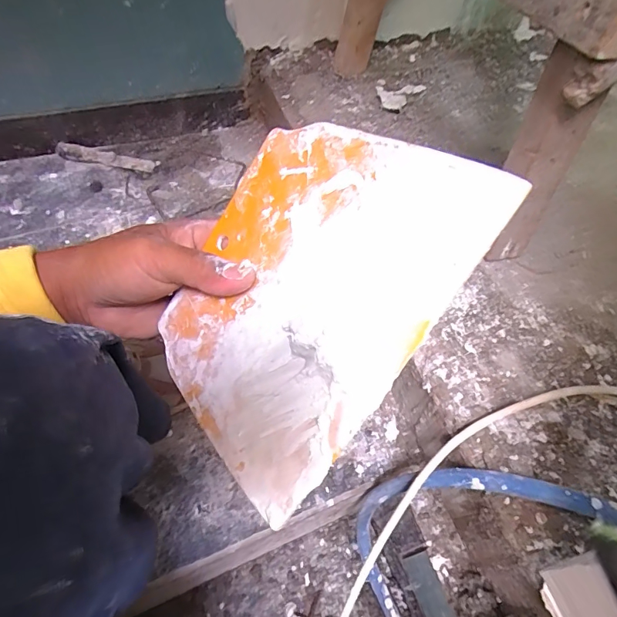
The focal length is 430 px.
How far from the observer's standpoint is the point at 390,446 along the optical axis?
0.59 meters

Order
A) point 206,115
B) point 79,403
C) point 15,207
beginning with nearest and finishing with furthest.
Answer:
point 79,403, point 15,207, point 206,115

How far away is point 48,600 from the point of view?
134 mm

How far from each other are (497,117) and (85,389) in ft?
2.84

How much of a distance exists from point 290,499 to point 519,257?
19.50 inches

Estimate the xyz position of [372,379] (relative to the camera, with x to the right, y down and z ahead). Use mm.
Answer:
(32, 36, 218)

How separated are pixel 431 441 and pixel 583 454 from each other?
0.16 metres

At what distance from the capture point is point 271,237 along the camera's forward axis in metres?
0.26

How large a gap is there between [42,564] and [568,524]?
44.7cm

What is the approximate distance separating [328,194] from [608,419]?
0.43 meters

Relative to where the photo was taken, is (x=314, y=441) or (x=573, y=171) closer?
(x=314, y=441)

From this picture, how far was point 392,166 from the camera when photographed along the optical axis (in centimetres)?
22.6

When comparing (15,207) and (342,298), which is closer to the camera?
(342,298)

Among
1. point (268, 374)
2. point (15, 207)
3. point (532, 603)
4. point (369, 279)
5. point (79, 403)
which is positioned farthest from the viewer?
point (15, 207)

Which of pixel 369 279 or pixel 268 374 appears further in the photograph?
pixel 268 374

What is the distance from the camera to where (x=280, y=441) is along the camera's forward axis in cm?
24.0

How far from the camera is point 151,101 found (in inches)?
34.73

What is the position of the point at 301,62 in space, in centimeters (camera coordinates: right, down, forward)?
(-1.5, -50.4, 88.6)

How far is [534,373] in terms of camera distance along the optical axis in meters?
0.51

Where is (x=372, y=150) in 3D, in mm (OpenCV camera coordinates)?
(34, -85, 233)

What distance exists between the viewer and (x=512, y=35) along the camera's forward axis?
1.02 meters

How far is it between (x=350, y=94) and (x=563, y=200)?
42.3cm

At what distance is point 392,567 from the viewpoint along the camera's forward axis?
65.4 cm
